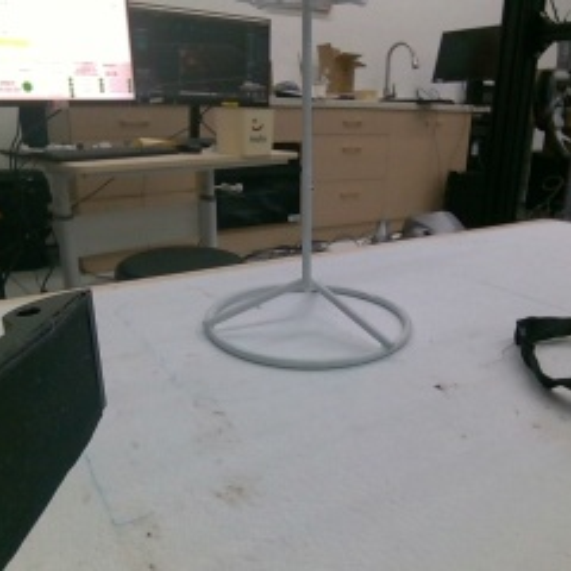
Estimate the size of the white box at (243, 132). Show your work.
True span: about 17.6 cm
Endpoints: (217, 132), (272, 132)
Span in pixels = 272 - 217 = 55 px
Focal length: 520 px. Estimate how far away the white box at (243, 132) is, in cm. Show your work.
Distance from the camera = focal length * true span / span in pixels = 520 * 17.6 / 55 = 166.4 cm
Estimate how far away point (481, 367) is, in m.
0.29
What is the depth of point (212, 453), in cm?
21.7
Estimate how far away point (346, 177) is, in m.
3.13
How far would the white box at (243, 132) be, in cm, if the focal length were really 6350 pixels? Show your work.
Distance from the camera = focal length * true span / span in pixels = 6350 * 17.6 / 55 = 2032.0 cm
